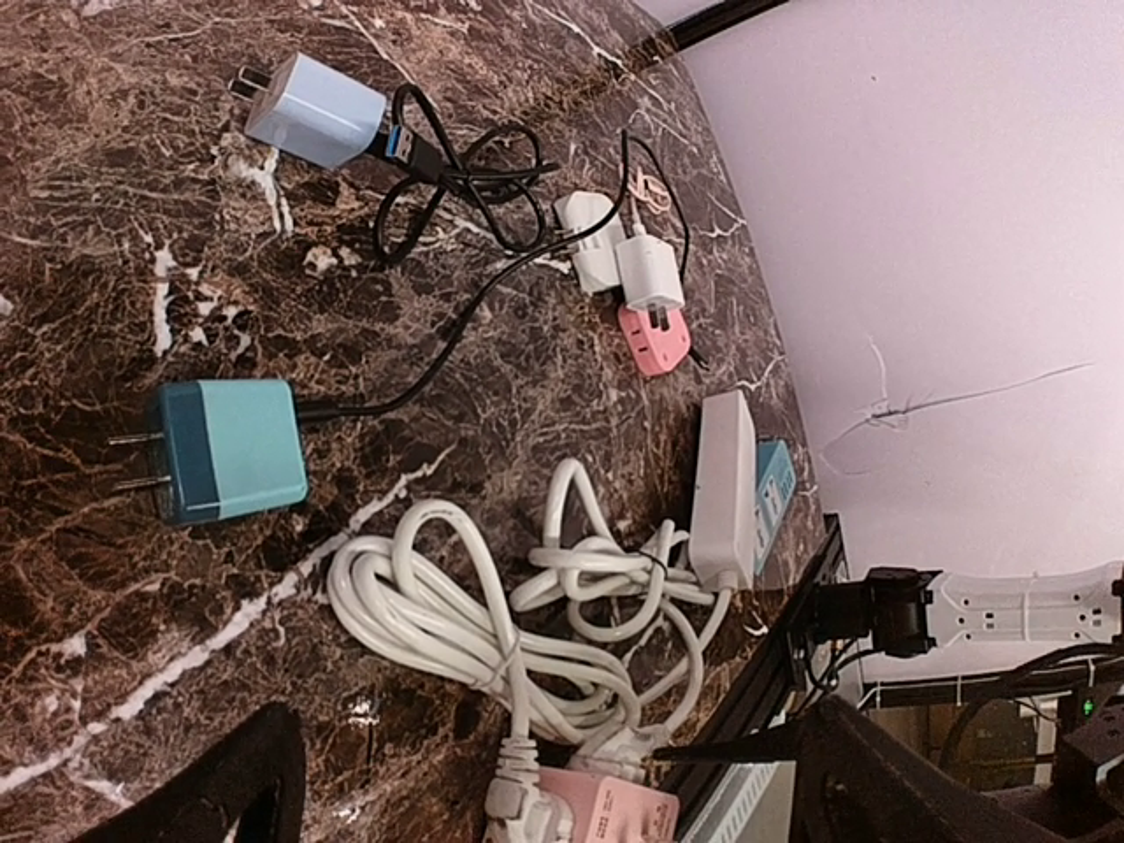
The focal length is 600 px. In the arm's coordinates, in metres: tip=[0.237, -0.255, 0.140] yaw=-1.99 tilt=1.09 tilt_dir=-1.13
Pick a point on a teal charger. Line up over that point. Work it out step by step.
Teal charger: pixel (225, 450)
Spot straight below the gripper: (252, 672)
Offset right in the image ≈ -0.025 m
Offset up in the image ≈ 0.066 m
Image right, in the arm's axes = (cos(yaw), sin(yaw)) = (cos(-1.99), sin(-1.99)) = (-0.407, -0.913)
Image up, in the arm's axes = (-sin(yaw), cos(yaw)) = (0.913, -0.407)
Move = offset right * image right + offset up * image up = -0.025 * (-0.407, -0.913) + 0.066 * (0.913, -0.407) = (0.070, -0.004) m
Target = tip + move = (0.237, -0.255) + (0.070, -0.004) = (0.307, -0.259) m
Length of the move = sqrt(0.070^2 + (-0.004)^2) = 0.070 m
Lined up before moving (within 0.02 m)? 0.070 >= 0.02, so no
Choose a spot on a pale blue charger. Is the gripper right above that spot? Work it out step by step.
Pale blue charger: pixel (318, 109)
Spot straight below the gripper: (252, 672)
Offset right in the image ≈ -0.025 m (measured parallel to the ground, though from here the point appears right of the landing spot)
Offset up in the image ≈ 0.191 m
Image right, in the arm's axes = (cos(yaw), sin(yaw)) = (cos(-1.99), sin(-1.99)) = (-0.407, -0.913)
Image up, in the arm's axes = (-sin(yaw), cos(yaw)) = (0.913, -0.407)
Move = offset right * image right + offset up * image up = -0.025 * (-0.407, -0.913) + 0.191 * (0.913, -0.407) = (0.185, -0.055) m
Target = tip + move = (0.237, -0.255) + (0.185, -0.055) = (0.422, -0.310) m
Length of the move = sqrt(0.185^2 + (-0.055)^2) = 0.193 m
Lined up (within 0.02 m)? 0.193 >= 0.02, so no
